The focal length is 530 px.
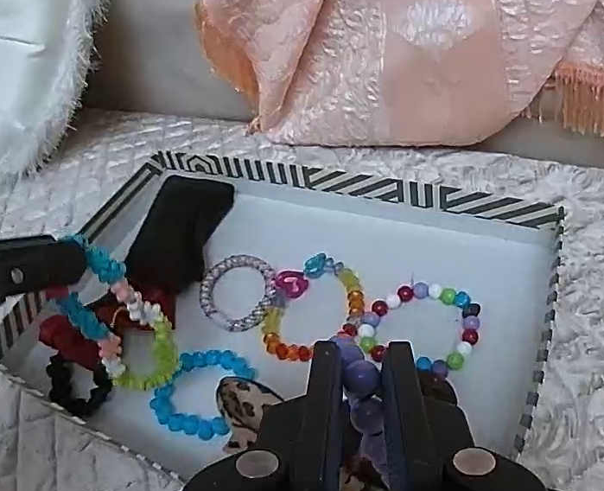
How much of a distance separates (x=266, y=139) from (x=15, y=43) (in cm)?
28.7

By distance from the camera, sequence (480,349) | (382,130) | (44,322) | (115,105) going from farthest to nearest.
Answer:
(115,105) > (382,130) > (44,322) > (480,349)

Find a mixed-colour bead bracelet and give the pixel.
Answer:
(431, 323)

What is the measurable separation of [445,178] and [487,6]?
139 mm

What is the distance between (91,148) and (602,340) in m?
0.540

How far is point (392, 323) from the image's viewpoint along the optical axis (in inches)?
12.14

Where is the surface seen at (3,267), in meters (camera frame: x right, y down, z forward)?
(-0.105, 0.009, 0.165)

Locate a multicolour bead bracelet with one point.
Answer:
[137, 328]

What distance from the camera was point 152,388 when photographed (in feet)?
1.006

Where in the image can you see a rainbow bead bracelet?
(310,315)

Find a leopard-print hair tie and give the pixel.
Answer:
(250, 410)

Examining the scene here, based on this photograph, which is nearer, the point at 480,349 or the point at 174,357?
the point at 480,349

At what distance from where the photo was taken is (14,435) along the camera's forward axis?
0.998 feet

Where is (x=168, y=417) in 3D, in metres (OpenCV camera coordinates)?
(-0.076, 0.096, 0.284)

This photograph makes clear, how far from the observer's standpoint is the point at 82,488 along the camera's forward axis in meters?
0.269

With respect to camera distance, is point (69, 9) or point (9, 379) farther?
point (69, 9)

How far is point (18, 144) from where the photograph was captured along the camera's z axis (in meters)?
0.515

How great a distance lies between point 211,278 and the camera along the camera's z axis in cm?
35.8

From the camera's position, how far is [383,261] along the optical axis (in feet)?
1.134

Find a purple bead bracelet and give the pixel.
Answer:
(358, 388)

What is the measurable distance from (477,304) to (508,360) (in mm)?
39

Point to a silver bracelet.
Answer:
(241, 293)

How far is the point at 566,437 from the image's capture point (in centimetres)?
23.3
